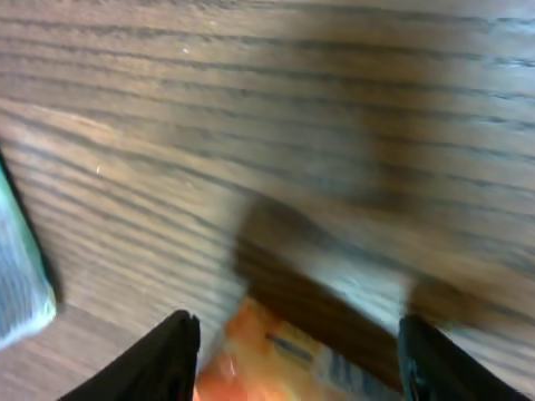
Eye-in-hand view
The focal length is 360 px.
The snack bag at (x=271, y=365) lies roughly 1.2 cm from the fingertips.
